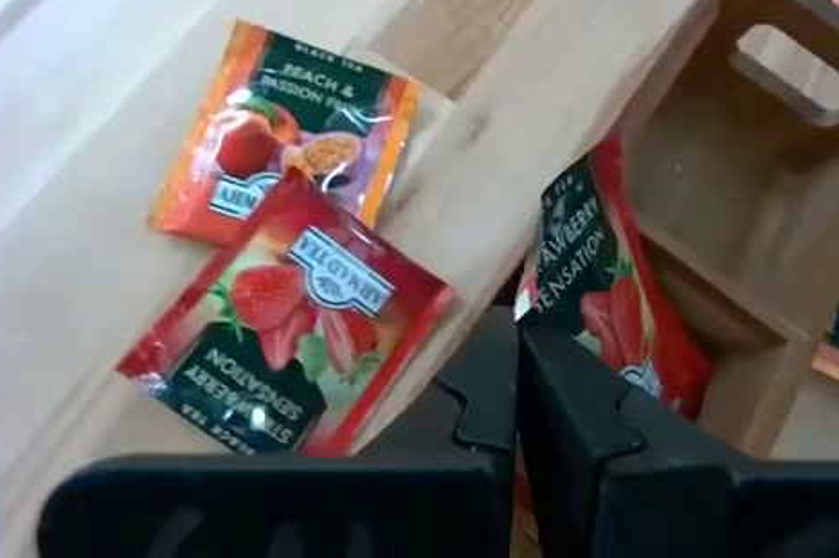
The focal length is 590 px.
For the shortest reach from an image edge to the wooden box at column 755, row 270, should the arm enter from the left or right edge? Right.
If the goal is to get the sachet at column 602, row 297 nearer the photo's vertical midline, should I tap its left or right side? Right.
